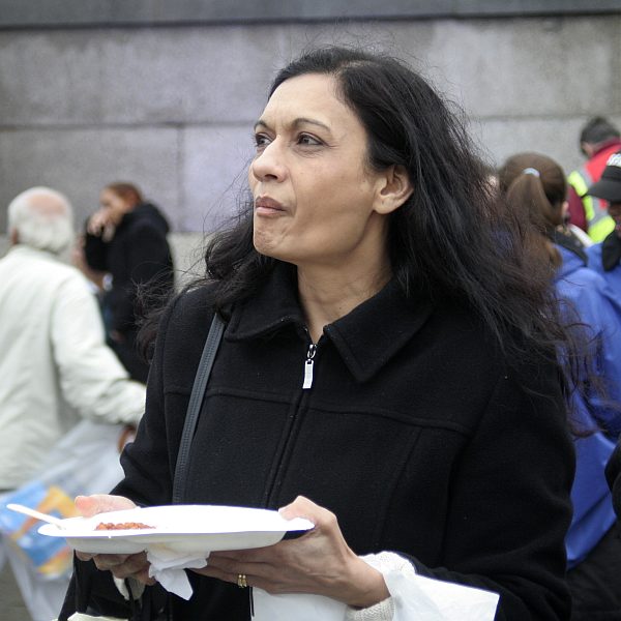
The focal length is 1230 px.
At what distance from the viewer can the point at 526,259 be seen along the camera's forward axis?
2637mm

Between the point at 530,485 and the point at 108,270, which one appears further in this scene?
the point at 108,270

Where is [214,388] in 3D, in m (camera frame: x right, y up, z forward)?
(-0.19, -0.16, 2.50)

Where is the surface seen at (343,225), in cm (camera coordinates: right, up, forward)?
(6, 17, 244)

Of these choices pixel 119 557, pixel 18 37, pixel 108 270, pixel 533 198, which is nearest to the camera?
pixel 119 557

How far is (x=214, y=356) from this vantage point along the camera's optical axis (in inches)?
100

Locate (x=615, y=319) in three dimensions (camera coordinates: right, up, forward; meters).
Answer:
(1.00, -0.03, 4.06)

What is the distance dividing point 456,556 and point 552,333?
0.49 m

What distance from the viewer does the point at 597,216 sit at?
22.7 ft

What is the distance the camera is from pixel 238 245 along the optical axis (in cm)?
275

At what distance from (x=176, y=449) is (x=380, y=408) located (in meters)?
0.45

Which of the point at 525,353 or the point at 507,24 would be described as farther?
the point at 507,24

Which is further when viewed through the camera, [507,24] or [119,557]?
[507,24]

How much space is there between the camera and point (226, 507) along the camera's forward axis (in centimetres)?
211

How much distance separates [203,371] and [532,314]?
2.22 ft

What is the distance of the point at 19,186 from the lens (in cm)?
1041

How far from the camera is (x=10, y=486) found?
16.3ft

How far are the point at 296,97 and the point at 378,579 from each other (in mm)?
959

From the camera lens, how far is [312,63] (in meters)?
2.53

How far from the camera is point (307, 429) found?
2375 mm

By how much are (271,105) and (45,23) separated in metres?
8.27

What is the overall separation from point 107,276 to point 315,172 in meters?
6.39

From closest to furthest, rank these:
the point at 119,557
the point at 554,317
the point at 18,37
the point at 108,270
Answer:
the point at 119,557 < the point at 554,317 < the point at 108,270 < the point at 18,37
